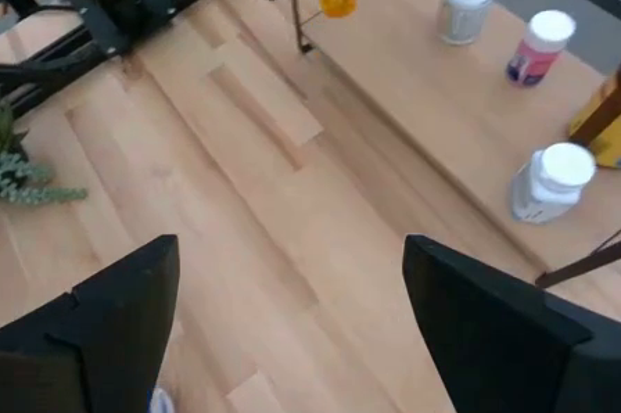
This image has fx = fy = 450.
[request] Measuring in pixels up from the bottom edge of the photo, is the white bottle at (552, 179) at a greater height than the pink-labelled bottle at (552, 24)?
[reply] No.
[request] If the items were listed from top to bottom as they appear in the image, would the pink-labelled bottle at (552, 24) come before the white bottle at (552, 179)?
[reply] Yes.
